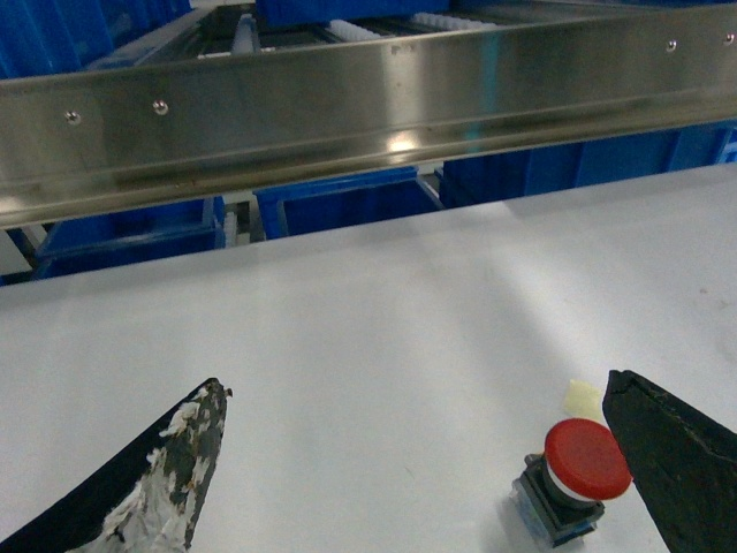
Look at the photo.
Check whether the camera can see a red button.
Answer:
Yep.
